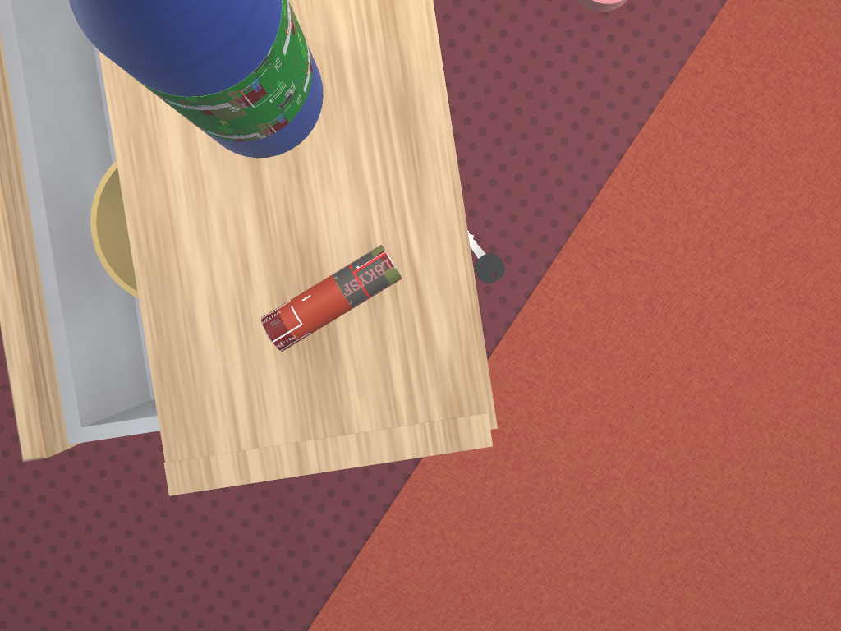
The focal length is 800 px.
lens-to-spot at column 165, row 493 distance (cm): 71.2
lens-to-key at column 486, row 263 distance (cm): 70.5
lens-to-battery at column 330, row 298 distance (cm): 35.8
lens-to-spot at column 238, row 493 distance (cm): 71.2
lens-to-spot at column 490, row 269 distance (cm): 70.5
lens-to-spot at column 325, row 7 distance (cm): 37.3
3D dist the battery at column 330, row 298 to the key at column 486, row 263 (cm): 36.2
